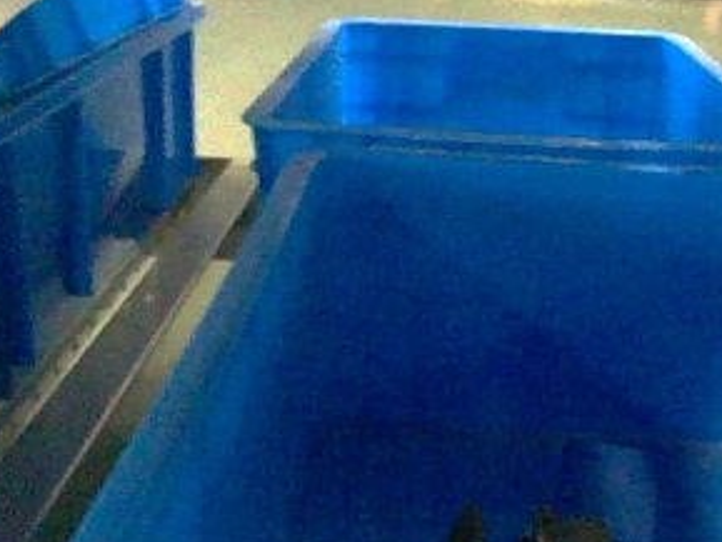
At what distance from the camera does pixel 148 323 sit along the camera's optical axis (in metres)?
0.628

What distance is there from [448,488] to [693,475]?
13.0 cm

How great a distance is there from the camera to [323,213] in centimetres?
49.9

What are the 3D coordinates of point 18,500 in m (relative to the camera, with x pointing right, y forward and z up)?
(-0.152, 0.457, -0.103)

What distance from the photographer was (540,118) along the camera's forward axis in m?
0.920

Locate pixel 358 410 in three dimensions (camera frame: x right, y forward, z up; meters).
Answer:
(-0.001, 0.556, -0.078)

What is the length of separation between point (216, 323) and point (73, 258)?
0.370m

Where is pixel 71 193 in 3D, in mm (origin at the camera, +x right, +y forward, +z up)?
(-181, 650, 48)

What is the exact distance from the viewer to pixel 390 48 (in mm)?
932

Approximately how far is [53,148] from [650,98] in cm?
52.4

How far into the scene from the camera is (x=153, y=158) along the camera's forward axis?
83.6 centimetres

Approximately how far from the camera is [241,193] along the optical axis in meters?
0.893

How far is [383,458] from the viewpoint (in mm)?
527

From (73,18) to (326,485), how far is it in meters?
0.348

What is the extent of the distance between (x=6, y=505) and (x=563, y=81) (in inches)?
24.92

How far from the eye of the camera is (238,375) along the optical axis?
0.315 m

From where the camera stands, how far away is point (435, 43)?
0.928m

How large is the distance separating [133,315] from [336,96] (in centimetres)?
32.8
